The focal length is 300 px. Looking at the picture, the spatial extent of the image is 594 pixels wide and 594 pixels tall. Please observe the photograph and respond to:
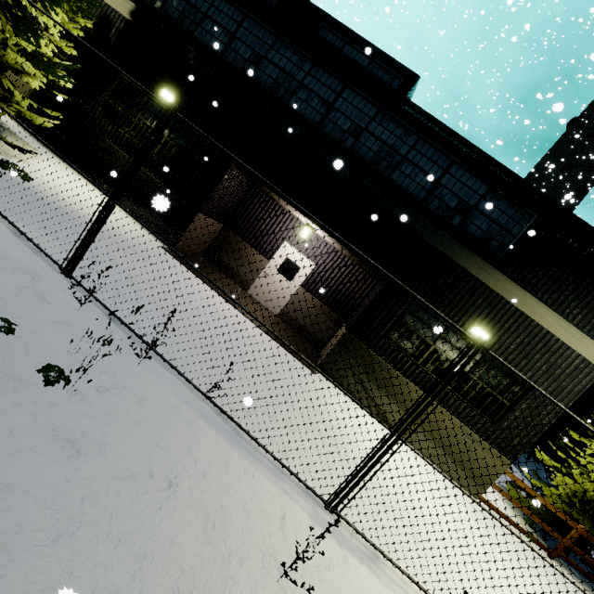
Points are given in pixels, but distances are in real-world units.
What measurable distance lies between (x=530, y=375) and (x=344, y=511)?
7288mm

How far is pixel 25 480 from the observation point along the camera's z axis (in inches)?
87.0

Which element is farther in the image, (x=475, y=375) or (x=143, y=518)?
(x=475, y=375)

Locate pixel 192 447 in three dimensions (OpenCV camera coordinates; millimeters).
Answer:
(-1224, 1767, 3480)

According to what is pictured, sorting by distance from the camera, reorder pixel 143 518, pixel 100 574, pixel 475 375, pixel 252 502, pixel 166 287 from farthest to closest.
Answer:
pixel 475 375, pixel 166 287, pixel 252 502, pixel 143 518, pixel 100 574

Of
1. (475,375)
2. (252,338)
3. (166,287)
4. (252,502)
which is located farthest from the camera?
(475,375)

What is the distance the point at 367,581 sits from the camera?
3.52 m

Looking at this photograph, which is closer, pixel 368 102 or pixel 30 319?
pixel 30 319

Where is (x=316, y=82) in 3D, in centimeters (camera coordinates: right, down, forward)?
(57, -649, 897)

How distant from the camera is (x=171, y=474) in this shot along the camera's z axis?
301 centimetres

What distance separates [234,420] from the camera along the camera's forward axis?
4.30m

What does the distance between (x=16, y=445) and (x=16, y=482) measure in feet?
1.04

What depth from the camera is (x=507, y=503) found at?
1080 cm

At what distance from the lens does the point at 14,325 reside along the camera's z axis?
319cm

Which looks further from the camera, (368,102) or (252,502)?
(368,102)

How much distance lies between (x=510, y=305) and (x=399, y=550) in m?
6.89

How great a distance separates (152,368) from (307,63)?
9.68 metres

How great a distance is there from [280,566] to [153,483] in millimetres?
1523

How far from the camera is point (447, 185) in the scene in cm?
855

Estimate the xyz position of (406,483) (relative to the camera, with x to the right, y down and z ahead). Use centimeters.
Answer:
(241, 411, 656)

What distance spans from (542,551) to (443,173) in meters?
11.5

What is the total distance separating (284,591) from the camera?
277 cm

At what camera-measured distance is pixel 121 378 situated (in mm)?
3668
